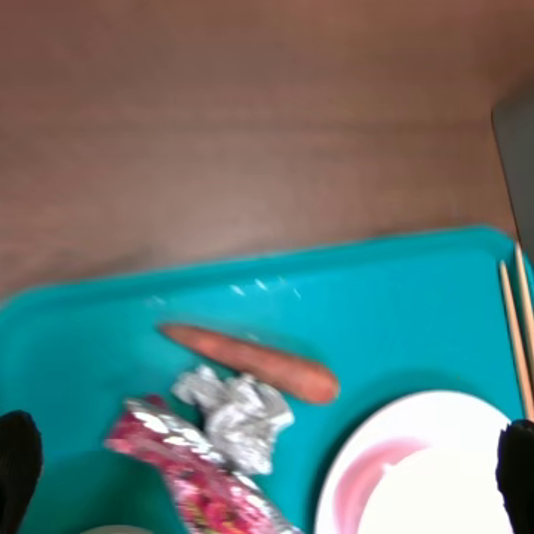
the teal tray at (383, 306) forward separation from fingertips along the tool axis:
24.7 cm.
sideways offset of the teal tray from fingertips:
Right 8.5 cm.
